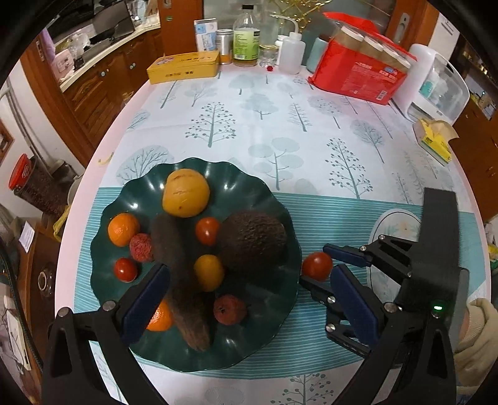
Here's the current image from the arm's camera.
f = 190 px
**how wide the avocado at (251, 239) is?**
Approximately 66 millimetres

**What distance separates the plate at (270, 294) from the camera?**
Approximately 178 millimetres

